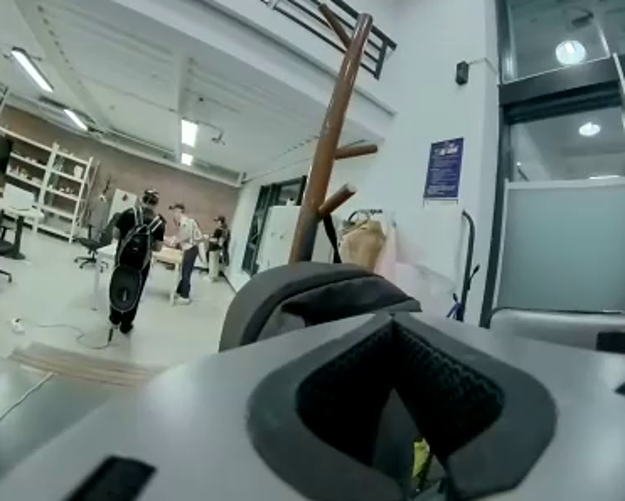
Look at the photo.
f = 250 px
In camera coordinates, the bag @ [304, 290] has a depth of 273 millimetres.
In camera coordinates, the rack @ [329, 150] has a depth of 382 millimetres.
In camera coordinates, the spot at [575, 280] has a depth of 1052 millimetres.
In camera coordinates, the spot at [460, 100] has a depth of 1479 millimetres.
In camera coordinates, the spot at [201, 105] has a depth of 3139 millimetres.
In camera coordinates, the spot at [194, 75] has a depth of 2402 millimetres.
